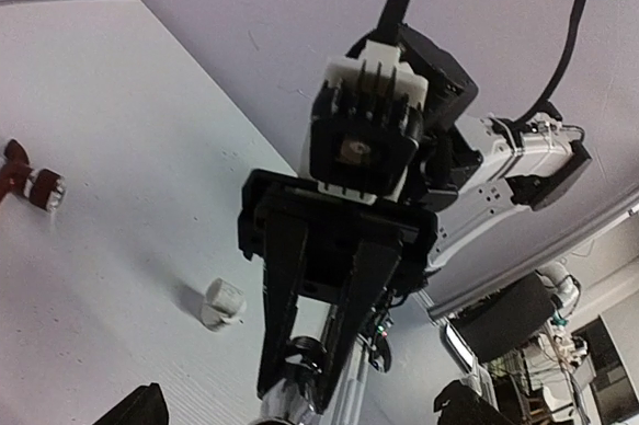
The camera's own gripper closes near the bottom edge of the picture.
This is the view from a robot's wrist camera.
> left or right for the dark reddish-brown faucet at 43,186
Left.
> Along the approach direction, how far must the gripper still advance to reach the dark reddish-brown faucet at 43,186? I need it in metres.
0.210 meters.
